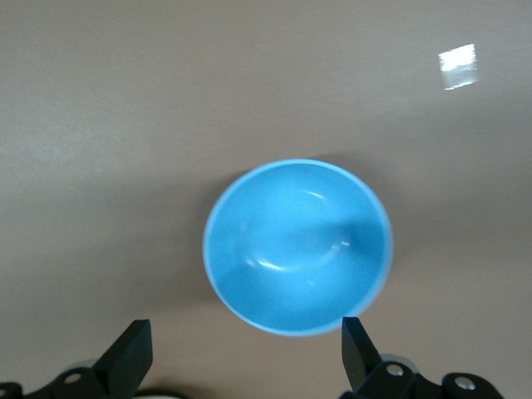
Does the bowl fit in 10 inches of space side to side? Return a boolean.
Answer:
true
